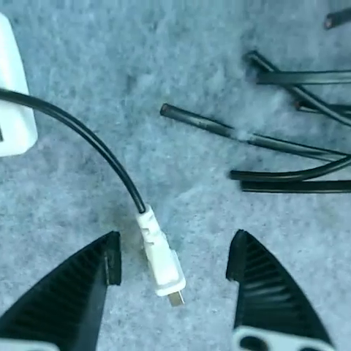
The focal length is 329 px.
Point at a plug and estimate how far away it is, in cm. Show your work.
Location: (159, 261)
Endpoints: (149, 205), (172, 293)
Size in pixels = sqrt((172 - 149)^2 + (293 - 205)^2) = 91 px
Real size: about 4.0 cm
Depth = focal length * real size / size in pixels = 329 * 4.0 / 91 = 14.5 cm
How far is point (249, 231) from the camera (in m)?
0.174
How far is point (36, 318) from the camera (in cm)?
8.4
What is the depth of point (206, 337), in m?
0.202
